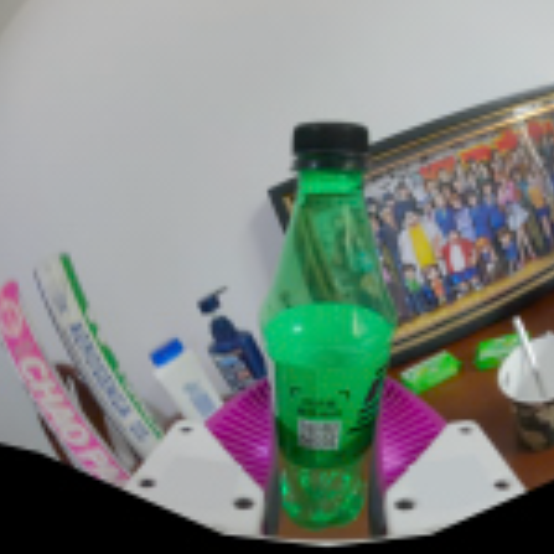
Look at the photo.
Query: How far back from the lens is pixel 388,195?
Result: 49.2 cm
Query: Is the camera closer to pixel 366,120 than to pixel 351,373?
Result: no
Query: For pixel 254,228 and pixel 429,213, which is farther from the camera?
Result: pixel 254,228
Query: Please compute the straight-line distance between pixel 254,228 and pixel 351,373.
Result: 52.3 cm
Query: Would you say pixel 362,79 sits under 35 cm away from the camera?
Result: no
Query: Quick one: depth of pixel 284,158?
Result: 56.0 cm
